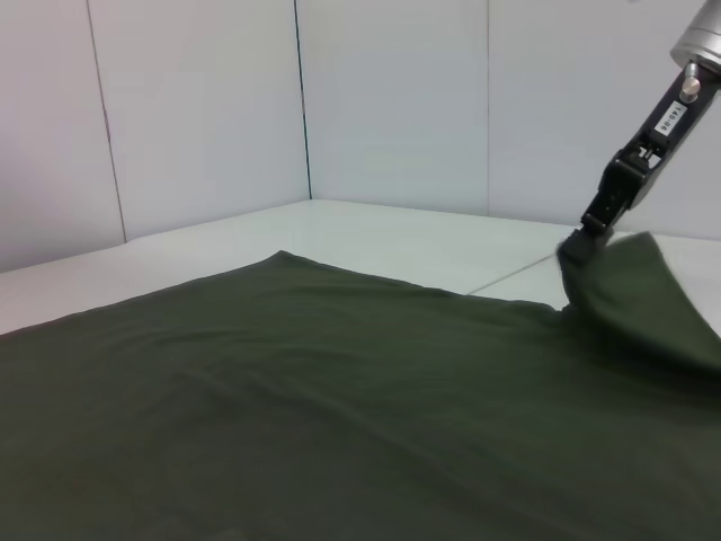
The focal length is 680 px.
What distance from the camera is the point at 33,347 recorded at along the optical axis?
0.622 metres

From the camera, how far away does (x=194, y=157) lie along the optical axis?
1.110 m

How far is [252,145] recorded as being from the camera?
46.78 inches

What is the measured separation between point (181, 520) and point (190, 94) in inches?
33.29

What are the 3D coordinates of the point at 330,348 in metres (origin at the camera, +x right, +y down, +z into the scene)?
(-0.019, 0.063, 0.583)

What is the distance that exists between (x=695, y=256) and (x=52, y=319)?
71.4 centimetres

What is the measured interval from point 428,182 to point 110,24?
1.744 ft

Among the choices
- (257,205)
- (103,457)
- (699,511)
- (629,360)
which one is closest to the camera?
(699,511)

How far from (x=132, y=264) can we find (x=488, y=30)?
0.600 m

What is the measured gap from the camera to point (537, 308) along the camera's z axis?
63.8cm

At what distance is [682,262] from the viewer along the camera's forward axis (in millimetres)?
783

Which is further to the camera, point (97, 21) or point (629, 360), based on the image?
point (97, 21)

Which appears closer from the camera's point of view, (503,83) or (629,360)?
(629,360)

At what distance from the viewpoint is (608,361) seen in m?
0.527

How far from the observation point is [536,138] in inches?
39.07

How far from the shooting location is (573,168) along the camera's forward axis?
0.969 metres

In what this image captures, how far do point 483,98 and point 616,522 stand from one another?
0.788 metres

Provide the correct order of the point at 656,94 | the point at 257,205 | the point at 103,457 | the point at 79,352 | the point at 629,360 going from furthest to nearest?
the point at 257,205
the point at 656,94
the point at 79,352
the point at 629,360
the point at 103,457

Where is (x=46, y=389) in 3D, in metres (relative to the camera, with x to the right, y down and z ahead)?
(-0.237, 0.089, 0.538)

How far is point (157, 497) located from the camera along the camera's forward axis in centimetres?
39.2

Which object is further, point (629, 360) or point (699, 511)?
point (629, 360)

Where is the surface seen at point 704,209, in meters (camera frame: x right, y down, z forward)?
(0.441, -0.083, 0.869)

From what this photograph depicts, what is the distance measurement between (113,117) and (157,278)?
0.311 meters
